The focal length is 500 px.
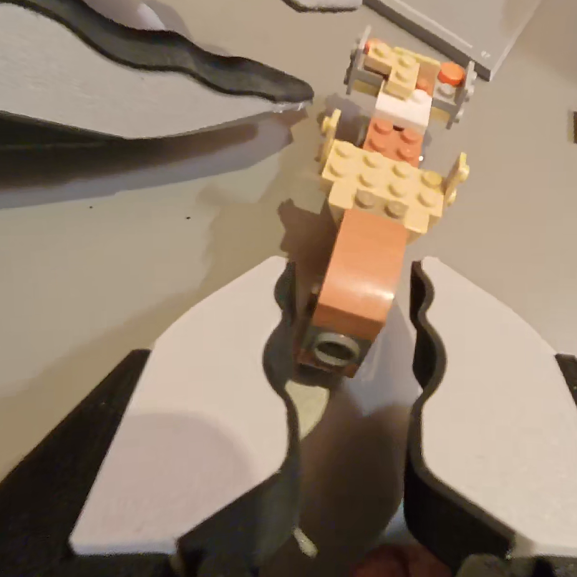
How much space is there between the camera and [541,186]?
0.586 feet

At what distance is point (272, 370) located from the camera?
95mm

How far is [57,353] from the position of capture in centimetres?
15.0

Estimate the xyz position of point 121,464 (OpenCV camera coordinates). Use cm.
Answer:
(-2.3, 2.5, 7.5)

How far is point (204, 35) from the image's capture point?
188 millimetres

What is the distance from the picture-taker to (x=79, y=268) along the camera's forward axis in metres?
0.16

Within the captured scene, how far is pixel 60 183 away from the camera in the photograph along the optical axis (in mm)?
166

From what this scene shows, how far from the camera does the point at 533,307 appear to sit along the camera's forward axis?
6.41 inches

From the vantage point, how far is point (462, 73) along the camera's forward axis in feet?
0.50

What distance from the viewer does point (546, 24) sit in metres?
0.20
